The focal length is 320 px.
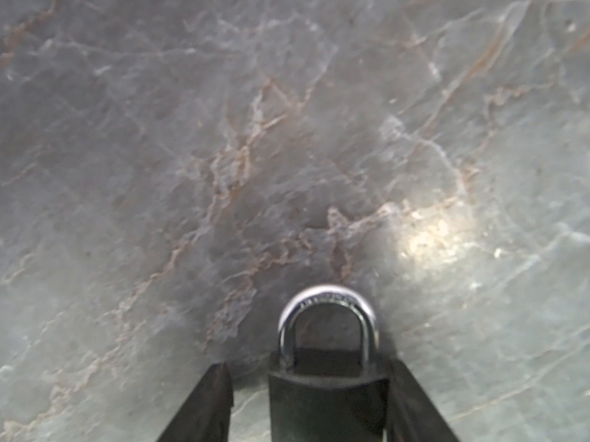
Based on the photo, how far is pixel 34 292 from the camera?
0.318 feet

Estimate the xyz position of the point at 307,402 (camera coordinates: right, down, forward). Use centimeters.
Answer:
(0.3, 4.3, 8.7)

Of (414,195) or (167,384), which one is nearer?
(414,195)

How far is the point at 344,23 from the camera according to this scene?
0.070 meters

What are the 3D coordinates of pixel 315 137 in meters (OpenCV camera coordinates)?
(0.005, -0.019, 0.078)

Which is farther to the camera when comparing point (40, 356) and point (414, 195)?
point (40, 356)

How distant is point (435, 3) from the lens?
0.068 m

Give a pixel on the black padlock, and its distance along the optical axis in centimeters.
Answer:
(327, 414), 8.6 centimeters

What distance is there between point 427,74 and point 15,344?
13.7cm

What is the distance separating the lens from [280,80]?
75 mm

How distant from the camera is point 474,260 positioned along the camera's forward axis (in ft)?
0.284

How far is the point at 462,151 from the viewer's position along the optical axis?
3.06 inches

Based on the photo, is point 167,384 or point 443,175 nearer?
point 443,175

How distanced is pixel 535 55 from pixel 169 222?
0.315ft

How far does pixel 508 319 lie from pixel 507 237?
23mm

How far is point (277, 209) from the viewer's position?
85mm

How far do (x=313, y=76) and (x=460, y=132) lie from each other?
0.037m

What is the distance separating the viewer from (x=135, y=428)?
0.366 ft
